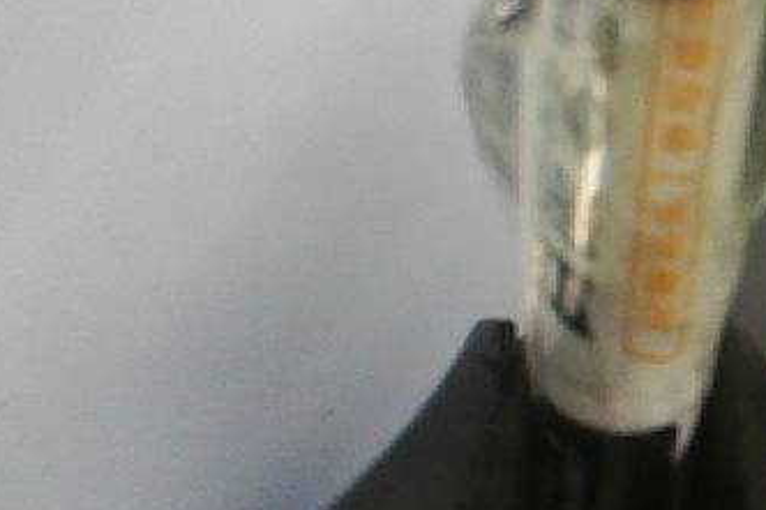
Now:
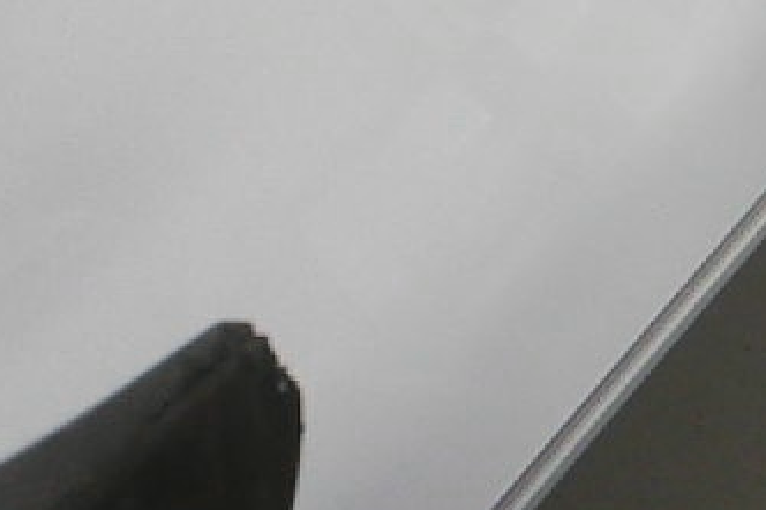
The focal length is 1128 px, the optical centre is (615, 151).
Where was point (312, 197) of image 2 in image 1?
[304, 6]
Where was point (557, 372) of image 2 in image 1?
hidden
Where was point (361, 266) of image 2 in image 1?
[376, 81]
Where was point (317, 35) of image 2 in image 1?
out of view
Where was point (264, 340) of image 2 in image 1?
on the gripper
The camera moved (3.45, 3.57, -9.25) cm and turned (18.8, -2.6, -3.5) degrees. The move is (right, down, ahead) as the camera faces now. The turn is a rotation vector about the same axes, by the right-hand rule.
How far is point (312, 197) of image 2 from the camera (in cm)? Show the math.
Match in image 1: (304, 6)
Lens distortion: small
With the camera's turn undone = (304, 6) rotated by (-18.8, 2.6, 3.5) degrees = (354, 362)
Disparity in y = 362 − 197 = 165 px
Pixels from centre = 362 − 151 = 211 px
Depth = (focal length × move down − pixels from centre × move ahead) / disparity = (1128 × 3.57 − 211 × (-9.25)) / 165 = (4026.96 − (-1951.75)) / 165 = 5978.71 / 165 = 36.2 cm
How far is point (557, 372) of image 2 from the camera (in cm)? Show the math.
Match in image 1: hidden, so can't triangulate
Depth by eye ≈ 44.2 cm
